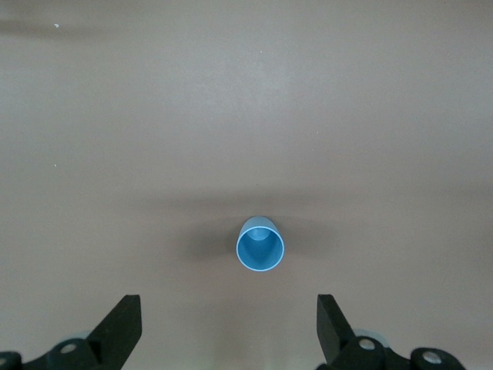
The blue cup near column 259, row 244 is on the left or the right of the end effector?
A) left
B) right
B
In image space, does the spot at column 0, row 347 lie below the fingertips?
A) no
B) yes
B
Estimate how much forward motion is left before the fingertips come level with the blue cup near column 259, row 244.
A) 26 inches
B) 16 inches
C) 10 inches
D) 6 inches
B
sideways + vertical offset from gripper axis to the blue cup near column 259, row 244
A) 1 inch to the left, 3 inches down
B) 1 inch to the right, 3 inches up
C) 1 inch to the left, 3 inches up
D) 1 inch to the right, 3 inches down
D
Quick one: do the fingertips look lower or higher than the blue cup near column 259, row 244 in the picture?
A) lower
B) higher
A
